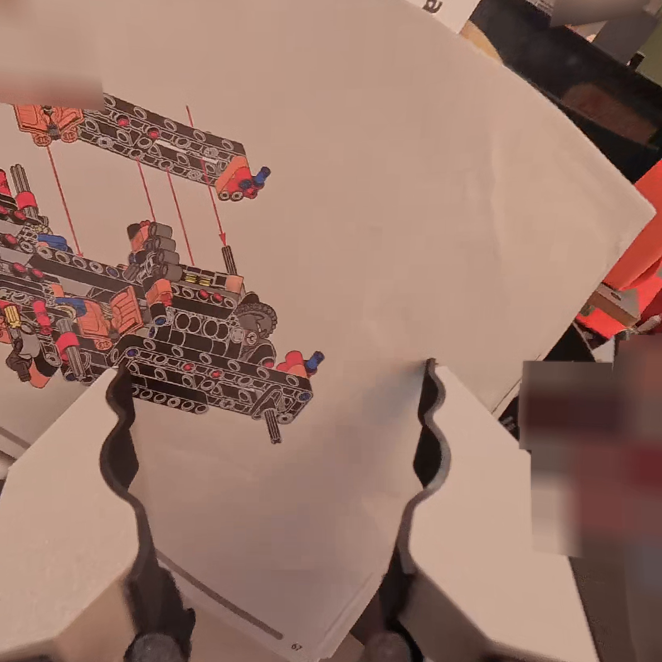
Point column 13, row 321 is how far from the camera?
13 cm

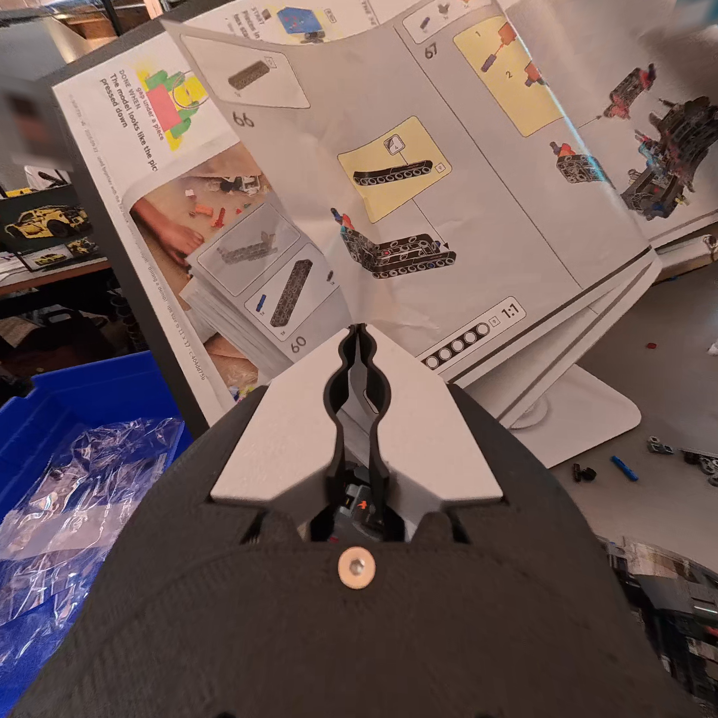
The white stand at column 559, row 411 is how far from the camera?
33 cm

